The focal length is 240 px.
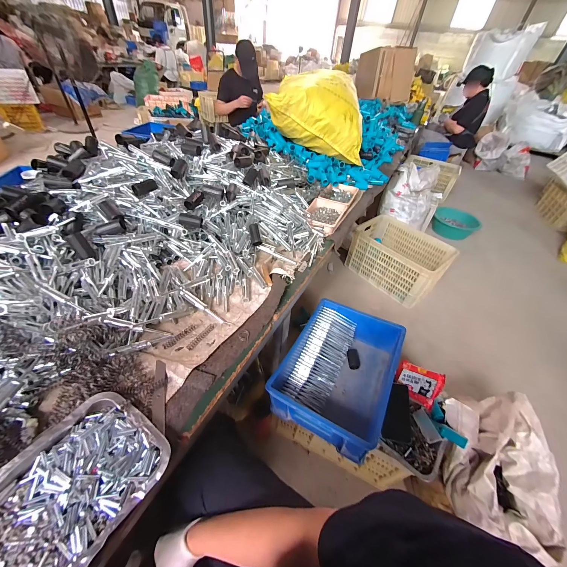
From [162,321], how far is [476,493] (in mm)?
932

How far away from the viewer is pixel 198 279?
0.657 m

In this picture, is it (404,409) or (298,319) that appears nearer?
(404,409)

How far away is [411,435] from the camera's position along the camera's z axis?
71.3cm

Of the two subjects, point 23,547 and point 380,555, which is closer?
point 380,555

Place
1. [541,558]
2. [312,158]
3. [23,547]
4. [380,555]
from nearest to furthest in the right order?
[380,555] < [23,547] < [541,558] < [312,158]

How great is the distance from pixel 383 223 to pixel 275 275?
5.103 feet

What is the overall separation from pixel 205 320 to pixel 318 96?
1.180 meters

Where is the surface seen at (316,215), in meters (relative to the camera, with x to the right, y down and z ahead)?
(0.138, -0.289, 1.034)

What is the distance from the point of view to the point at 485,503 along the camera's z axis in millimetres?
640

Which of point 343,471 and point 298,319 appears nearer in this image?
point 343,471

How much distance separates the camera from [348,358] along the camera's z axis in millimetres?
882

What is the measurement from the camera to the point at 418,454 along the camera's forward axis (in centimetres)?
68.9

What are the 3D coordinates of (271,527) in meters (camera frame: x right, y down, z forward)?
(-0.019, 0.381, 0.382)

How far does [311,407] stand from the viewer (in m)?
0.754

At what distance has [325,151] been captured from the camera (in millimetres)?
1344

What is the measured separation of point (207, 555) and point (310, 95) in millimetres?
1553

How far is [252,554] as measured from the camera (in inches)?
14.85

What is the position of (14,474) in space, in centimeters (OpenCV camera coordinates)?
(-38.2, 27.2, 34.8)

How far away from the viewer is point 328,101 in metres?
1.174

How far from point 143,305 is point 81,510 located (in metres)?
0.355

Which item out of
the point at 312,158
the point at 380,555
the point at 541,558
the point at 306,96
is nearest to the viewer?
the point at 380,555

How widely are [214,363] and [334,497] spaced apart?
0.762 metres
